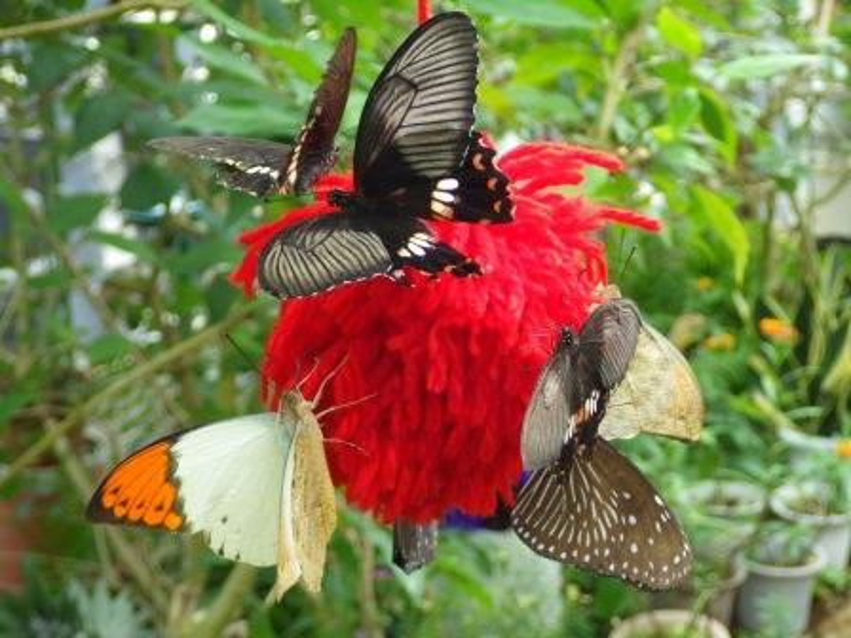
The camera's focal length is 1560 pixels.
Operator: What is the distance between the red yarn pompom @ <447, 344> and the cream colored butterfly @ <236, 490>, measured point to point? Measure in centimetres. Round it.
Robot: 10
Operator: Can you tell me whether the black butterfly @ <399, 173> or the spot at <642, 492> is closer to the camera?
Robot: black butterfly @ <399, 173>
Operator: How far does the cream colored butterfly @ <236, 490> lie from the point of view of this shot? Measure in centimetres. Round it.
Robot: 55
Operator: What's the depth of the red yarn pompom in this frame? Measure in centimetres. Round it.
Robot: 52
